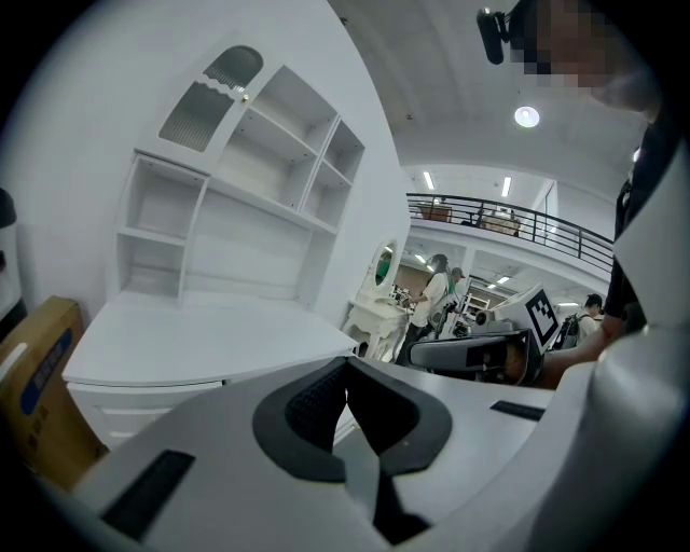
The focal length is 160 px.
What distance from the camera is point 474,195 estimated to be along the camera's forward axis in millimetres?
4165

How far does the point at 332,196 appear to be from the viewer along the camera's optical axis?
3.356 ft

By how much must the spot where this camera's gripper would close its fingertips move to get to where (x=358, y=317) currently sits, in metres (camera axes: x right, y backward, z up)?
(0.142, -1.528, -0.372)

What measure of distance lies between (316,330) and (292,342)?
0.633ft

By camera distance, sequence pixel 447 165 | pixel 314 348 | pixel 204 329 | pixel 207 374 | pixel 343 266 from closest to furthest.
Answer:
pixel 207 374 → pixel 204 329 → pixel 314 348 → pixel 343 266 → pixel 447 165

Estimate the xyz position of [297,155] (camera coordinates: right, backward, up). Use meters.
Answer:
(-0.251, -0.742, 0.647)

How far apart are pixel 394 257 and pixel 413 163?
411.4 centimetres

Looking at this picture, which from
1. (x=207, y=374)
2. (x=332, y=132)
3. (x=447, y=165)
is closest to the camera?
(x=207, y=374)

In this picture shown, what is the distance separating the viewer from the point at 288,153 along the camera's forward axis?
733 mm

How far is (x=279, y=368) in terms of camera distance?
44.4 centimetres

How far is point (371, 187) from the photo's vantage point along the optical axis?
1.433 metres

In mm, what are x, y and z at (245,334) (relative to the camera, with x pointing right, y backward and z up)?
(-354, -518, -212)

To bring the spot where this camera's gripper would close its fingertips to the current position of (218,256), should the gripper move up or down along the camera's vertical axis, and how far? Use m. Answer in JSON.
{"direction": "up", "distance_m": 0.157}

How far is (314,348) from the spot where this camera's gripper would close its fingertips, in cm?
55.5

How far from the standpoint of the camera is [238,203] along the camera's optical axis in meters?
0.717

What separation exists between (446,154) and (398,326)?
501.9 centimetres

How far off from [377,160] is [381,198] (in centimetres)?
39.5

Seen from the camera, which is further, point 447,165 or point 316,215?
point 447,165

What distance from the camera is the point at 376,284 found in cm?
205.5

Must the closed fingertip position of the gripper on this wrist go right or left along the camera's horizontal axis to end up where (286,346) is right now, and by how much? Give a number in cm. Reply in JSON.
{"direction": "left", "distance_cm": 21.8}

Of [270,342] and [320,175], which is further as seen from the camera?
[320,175]

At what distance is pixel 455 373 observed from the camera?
12.4 cm

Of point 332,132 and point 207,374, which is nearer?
point 207,374

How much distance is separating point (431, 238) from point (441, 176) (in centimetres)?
277.0

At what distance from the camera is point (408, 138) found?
3.962 metres

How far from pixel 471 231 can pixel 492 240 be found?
53.5 cm

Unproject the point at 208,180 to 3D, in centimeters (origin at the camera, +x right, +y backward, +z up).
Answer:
(-47.7, -42.9, 33.8)
